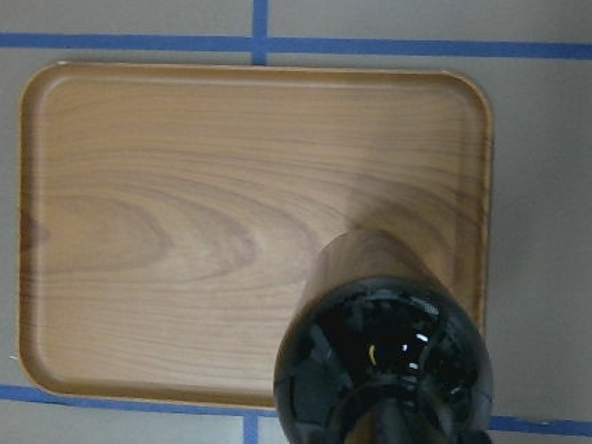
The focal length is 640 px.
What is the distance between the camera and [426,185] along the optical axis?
0.412 metres

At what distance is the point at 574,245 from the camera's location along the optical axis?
39.8cm

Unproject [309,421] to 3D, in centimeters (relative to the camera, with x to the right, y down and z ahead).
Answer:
(0.4, 6.1, 19.7)

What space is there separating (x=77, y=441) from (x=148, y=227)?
158 millimetres

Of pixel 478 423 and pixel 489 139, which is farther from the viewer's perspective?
pixel 489 139

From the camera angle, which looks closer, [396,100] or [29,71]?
[396,100]

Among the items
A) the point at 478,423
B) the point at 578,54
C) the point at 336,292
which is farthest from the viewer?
the point at 578,54

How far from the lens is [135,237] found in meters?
0.444

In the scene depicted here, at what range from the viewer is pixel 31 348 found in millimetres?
456

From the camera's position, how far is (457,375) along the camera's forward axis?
191 millimetres

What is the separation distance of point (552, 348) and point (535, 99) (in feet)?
0.525

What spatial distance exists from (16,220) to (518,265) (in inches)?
13.36

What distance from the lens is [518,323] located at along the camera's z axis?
1.328 feet

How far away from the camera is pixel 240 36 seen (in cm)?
43.0

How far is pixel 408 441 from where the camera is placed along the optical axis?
148 millimetres

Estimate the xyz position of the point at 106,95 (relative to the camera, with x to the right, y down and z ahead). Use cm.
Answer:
(-12.6, -8.5, 44.5)

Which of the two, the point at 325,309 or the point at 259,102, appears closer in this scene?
the point at 325,309

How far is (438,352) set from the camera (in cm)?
19.1

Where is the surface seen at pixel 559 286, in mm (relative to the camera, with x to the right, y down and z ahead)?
(168, 41, 400)

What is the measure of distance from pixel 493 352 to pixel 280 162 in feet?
0.612

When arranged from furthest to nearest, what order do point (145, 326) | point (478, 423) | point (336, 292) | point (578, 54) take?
point (145, 326) → point (578, 54) → point (336, 292) → point (478, 423)

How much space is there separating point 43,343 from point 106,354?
45 mm

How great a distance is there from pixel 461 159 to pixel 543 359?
14.0 cm
